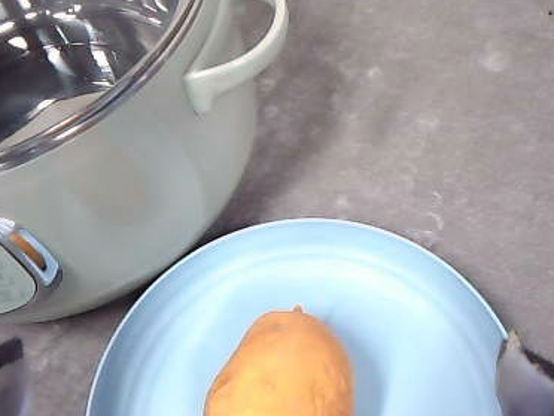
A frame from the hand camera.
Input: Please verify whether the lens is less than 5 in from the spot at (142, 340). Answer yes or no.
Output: no
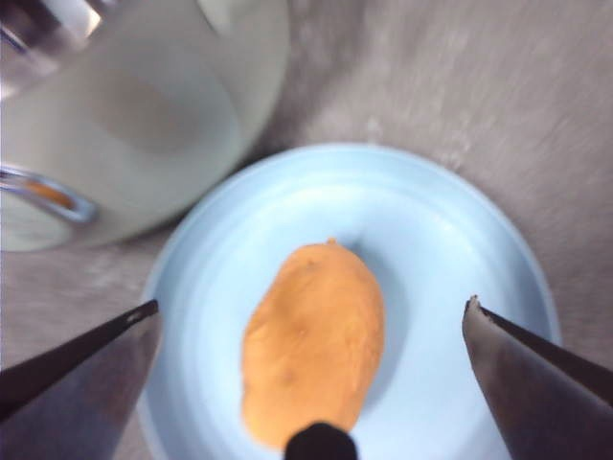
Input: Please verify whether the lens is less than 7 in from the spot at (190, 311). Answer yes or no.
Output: no
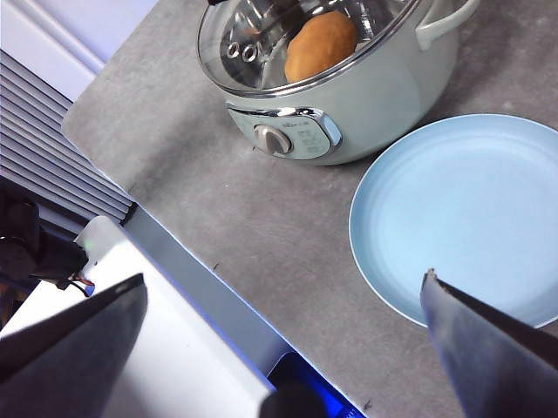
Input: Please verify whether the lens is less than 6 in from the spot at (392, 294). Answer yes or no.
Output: no
